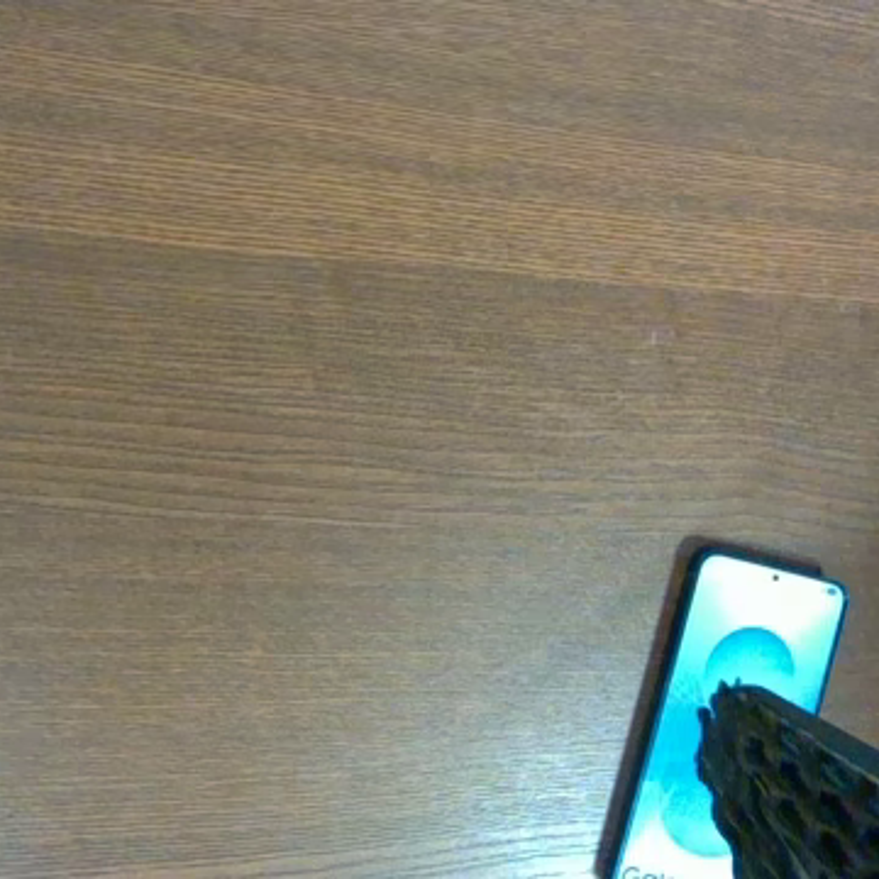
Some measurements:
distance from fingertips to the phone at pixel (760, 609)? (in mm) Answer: Approximately 309 mm.
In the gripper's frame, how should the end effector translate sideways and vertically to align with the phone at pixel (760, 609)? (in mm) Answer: Right by 178 mm / down by 145 mm.
